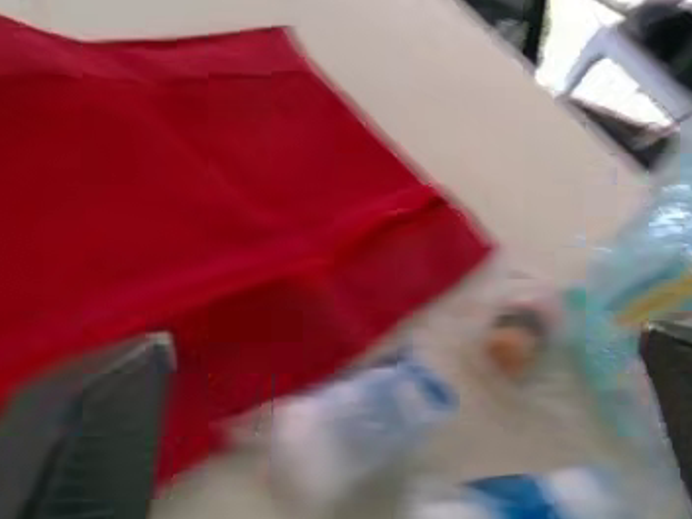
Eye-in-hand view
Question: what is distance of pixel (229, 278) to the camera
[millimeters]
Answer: Roughly 250 millimeters from the viewpoint.

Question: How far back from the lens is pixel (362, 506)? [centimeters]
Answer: It's about 23.6 centimeters away.

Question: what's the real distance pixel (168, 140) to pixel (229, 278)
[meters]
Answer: Straight line: 0.069 meters.

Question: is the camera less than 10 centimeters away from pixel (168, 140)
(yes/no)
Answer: no

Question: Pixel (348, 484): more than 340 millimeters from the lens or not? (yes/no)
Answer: no

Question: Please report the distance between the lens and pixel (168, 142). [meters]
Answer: I'd say 0.287 meters.

